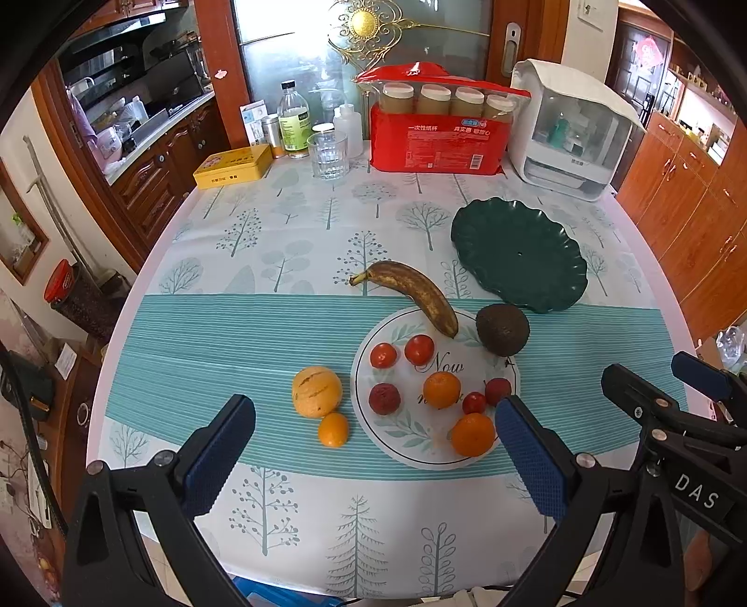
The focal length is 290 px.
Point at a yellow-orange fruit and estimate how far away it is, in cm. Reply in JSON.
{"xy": [317, 388], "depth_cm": 26.9}
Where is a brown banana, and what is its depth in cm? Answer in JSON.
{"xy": [392, 275], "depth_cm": 36.7}
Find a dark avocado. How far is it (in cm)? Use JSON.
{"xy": [502, 323], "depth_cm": 30.1}
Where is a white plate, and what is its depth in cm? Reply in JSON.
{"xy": [413, 435], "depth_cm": 29.0}
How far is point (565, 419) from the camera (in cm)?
28.4
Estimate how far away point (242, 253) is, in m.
0.439
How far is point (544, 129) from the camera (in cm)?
46.8
